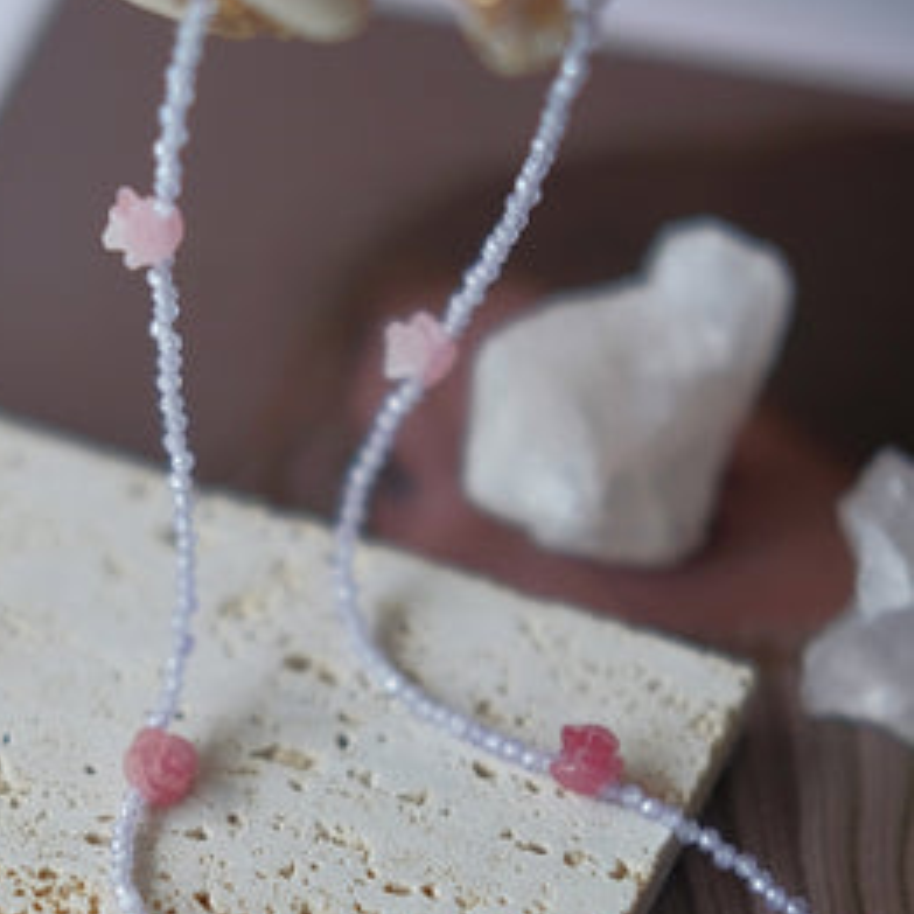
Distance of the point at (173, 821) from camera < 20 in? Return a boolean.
True
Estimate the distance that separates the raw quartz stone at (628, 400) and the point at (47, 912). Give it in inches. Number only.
3.5
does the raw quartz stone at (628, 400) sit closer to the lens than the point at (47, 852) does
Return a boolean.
False
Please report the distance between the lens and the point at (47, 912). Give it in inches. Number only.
11.4
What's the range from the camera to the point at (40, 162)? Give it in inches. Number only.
15.5
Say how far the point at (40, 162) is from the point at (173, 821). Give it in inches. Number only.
4.7
